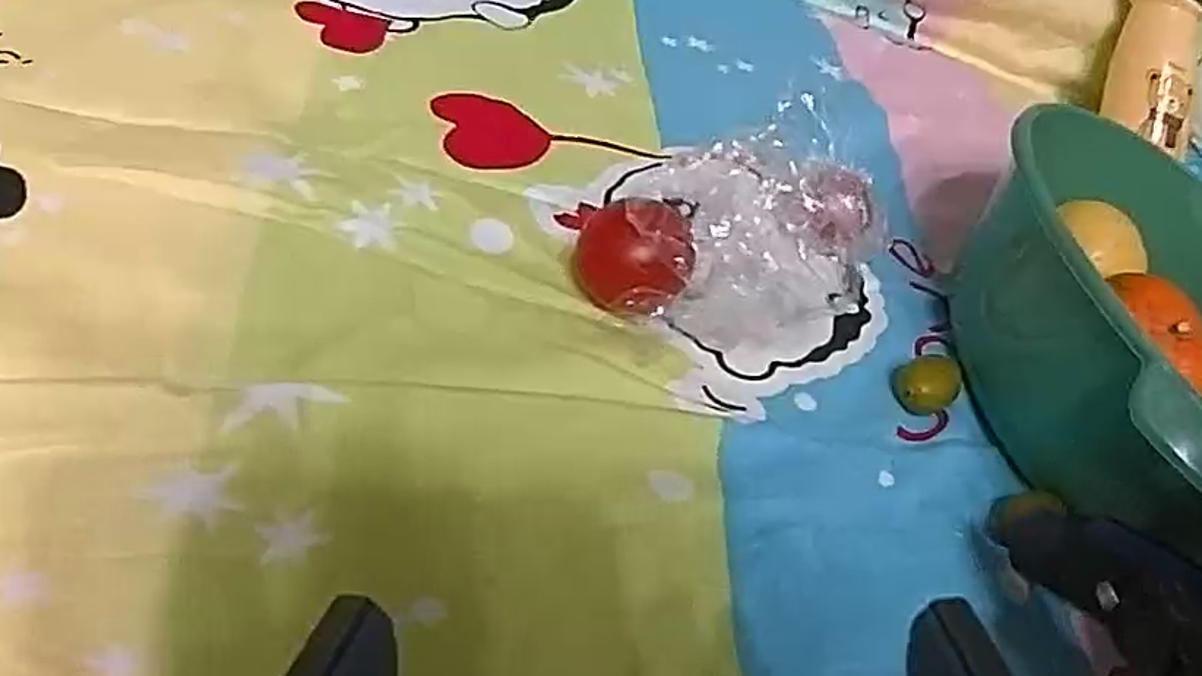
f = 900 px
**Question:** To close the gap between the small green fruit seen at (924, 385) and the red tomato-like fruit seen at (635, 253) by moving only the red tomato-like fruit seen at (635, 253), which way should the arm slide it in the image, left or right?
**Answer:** right

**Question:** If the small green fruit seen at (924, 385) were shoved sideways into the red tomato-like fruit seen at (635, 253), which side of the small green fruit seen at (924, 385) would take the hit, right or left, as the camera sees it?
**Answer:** left

